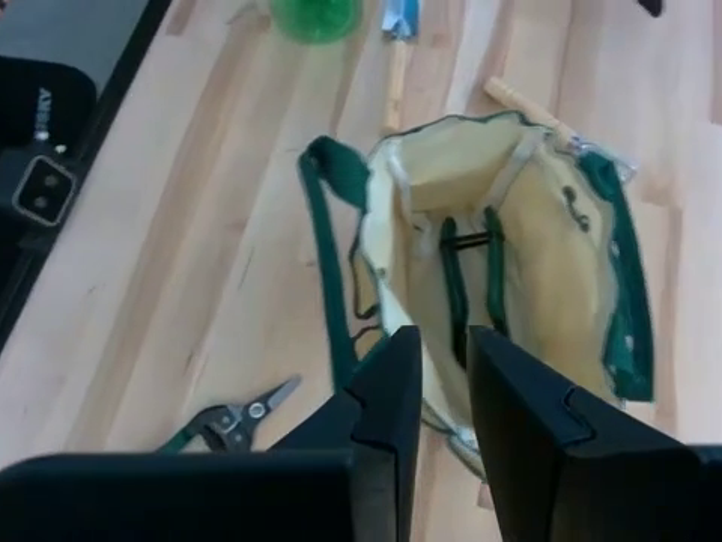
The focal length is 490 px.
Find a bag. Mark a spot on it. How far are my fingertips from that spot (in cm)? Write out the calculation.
Where the fingertips would meet: at (454, 352), depth: about 10.9 cm
Bag: at (494, 246), depth: about 37.1 cm
Ahead = object depth - fingertip depth = 37.1 - 10.9 = 26.2 cm
Right of the fingertips: about 5.6 cm
Down from the fingertips: about -3.6 cm
Distance = sqrt(ahead^2 + right^2 + down^2) = sqrt(26.2^2 + 5.6^2 + (-3.6)^2) = 27.0 cm
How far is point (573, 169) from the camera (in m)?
0.261
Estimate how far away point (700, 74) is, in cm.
46.0
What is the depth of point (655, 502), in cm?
4.4
